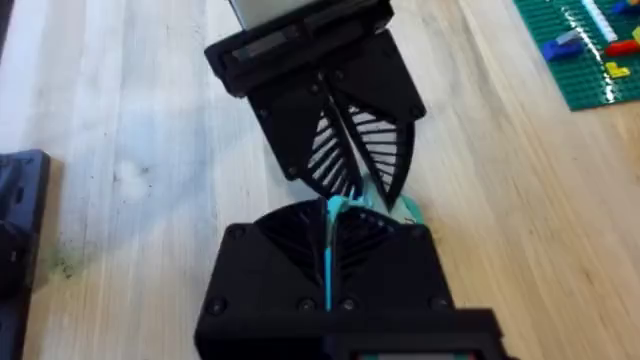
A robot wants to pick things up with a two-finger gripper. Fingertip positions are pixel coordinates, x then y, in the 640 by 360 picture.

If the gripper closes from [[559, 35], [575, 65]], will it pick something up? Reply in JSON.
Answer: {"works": true}

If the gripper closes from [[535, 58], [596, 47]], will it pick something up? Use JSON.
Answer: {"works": false, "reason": "slips"}

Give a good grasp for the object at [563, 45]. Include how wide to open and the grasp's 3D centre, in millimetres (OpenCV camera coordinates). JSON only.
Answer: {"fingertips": [[554, 36], [571, 67]], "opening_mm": 40, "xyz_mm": [234, -121, 360]}

